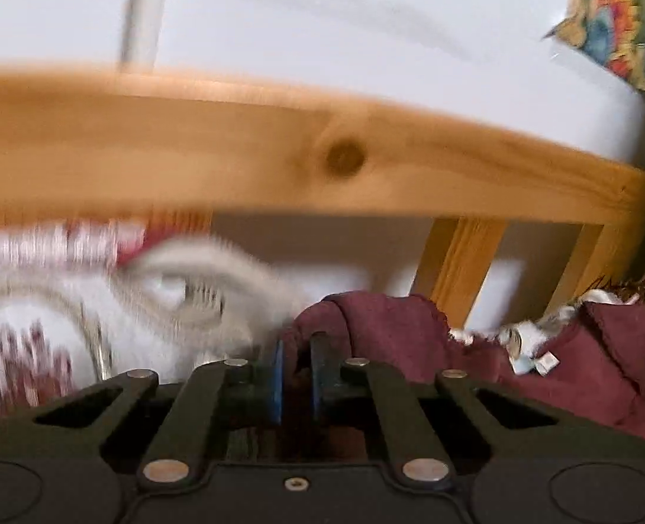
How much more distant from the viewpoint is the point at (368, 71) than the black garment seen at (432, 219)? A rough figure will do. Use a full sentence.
No black garment in view, so I can't say.
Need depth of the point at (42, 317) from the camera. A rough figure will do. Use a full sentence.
The distance between the camera and the point at (42, 317) comes out to 13 cm.
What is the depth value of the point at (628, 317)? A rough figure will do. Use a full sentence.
In this image, the depth of the point at (628, 317) is roughly 31 cm.
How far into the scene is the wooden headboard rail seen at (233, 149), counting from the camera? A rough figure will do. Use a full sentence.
The wooden headboard rail seen at (233, 149) sits 18 cm from the camera.
